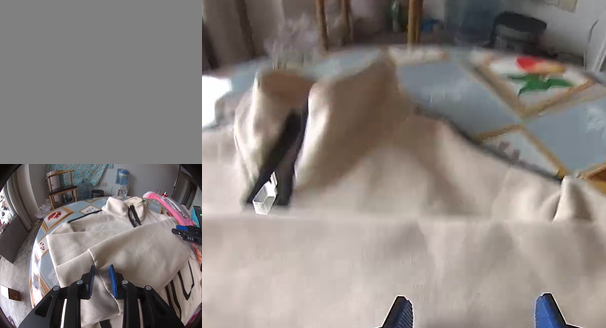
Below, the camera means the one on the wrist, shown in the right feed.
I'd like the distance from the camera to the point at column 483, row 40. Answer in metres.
1.333
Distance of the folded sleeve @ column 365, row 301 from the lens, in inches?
5.6
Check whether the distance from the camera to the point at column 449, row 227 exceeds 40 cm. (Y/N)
N
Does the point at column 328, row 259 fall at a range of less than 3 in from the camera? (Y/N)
N
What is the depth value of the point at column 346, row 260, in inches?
6.2
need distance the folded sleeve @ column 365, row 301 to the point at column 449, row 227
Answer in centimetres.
5.9
